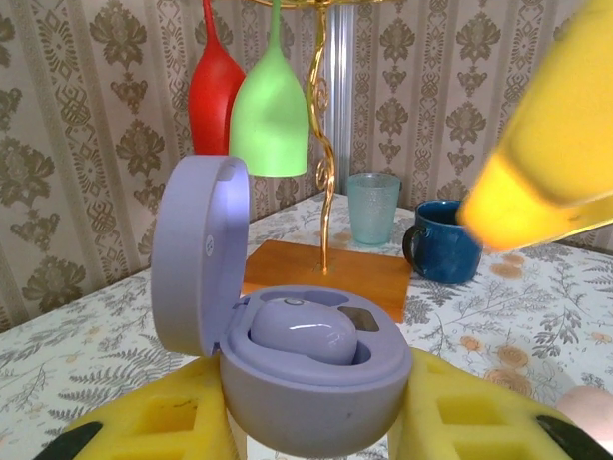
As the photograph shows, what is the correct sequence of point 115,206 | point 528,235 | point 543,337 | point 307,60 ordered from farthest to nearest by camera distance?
point 307,60 → point 115,206 → point 543,337 → point 528,235

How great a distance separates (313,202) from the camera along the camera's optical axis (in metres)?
0.78

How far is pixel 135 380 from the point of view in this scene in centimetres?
35.1

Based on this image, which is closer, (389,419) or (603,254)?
(389,419)

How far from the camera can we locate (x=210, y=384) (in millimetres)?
73

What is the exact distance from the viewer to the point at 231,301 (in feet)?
0.30

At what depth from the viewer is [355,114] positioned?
80.2 cm

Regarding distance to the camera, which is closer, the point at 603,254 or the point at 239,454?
the point at 239,454

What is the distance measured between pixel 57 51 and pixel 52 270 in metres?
0.24

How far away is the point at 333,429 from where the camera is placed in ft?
0.21

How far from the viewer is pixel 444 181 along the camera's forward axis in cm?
72.7

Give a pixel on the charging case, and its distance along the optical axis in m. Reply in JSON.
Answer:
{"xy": [318, 391], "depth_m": 0.061}

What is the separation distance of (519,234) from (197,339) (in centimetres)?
8.6

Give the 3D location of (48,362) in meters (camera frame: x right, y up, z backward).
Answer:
(-0.249, -0.128, -0.374)

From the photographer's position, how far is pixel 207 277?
7.6 centimetres

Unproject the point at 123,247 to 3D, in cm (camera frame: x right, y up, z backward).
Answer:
(-24.7, -2.4, -52.4)

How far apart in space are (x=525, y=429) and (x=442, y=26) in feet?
2.36

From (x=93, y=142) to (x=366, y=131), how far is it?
1.687ft
